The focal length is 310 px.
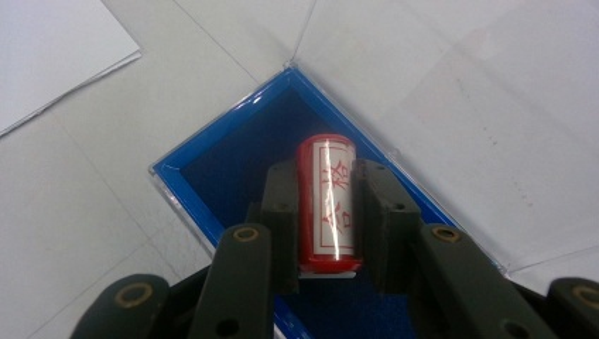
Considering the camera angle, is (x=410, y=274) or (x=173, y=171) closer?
(x=410, y=274)

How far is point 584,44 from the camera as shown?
18.5 cm

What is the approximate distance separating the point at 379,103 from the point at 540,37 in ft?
0.373

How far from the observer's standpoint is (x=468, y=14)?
0.616 ft

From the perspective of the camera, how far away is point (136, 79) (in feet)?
0.543

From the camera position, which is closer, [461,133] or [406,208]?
[406,208]

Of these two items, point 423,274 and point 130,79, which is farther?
point 130,79

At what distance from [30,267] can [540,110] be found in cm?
26.6

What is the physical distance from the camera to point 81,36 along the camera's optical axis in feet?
0.560

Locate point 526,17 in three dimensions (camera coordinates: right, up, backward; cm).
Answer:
(14.1, 9.4, -19.0)

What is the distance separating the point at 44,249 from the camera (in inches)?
5.40

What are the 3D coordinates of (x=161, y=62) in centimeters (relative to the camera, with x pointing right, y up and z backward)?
(-7.6, 5.9, -17.0)

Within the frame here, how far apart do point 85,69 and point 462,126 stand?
0.205 m

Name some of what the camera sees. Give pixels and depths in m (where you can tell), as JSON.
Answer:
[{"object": "blue tray", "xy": [212, 165], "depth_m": 0.136}, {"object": "red cylindrical stamp", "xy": [325, 202], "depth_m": 0.091}, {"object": "clear lid", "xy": [452, 106]}]

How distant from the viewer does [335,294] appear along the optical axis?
0.402 feet

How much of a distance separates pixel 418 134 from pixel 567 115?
8.7 centimetres

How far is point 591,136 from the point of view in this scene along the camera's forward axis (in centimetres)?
16.6

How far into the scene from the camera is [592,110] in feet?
0.560
